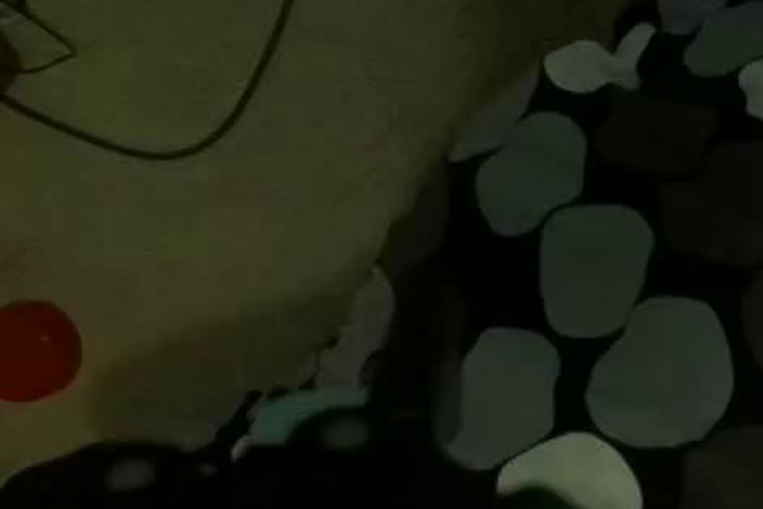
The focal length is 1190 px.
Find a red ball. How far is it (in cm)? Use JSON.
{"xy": [29, 342], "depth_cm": 143.6}
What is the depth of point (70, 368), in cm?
144.1
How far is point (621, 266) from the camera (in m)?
0.629
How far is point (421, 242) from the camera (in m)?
0.753
